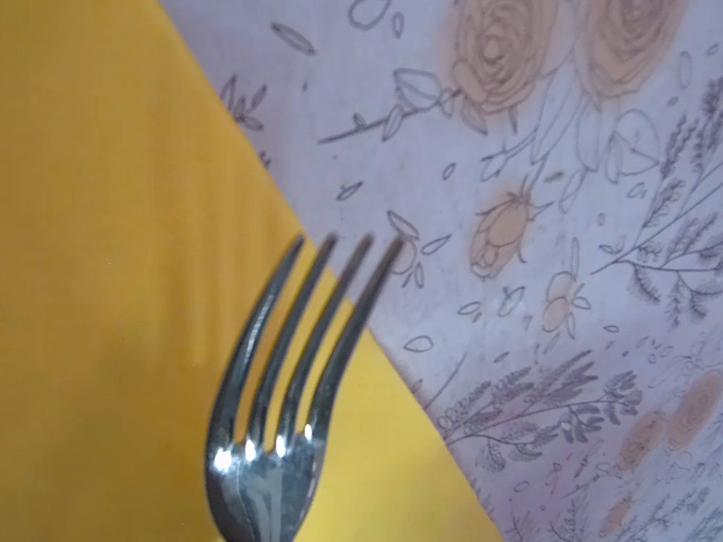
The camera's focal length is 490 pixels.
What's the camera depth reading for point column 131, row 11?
6 cm

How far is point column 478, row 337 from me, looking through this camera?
13 cm

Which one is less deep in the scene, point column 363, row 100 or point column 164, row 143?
Point column 164, row 143

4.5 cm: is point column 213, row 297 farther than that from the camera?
Yes

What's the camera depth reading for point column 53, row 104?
6 cm

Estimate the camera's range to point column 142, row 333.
8 cm

